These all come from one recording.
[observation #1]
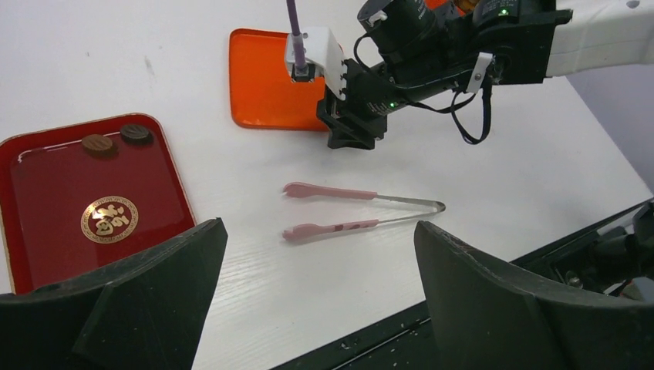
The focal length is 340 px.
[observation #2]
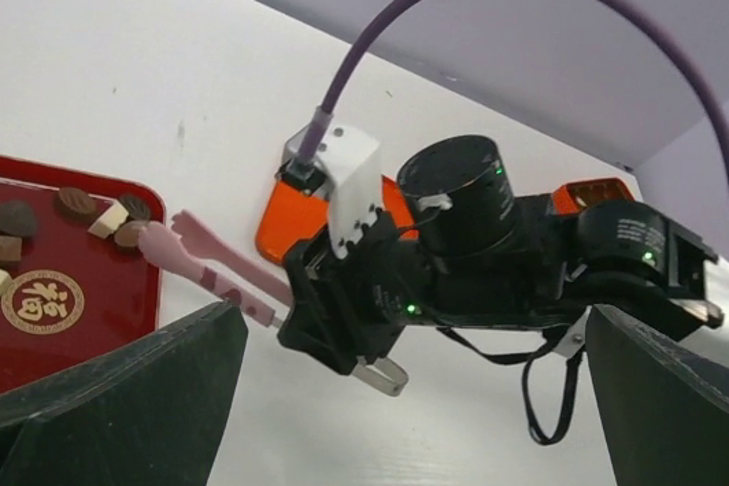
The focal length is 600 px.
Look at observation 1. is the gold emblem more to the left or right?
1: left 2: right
1
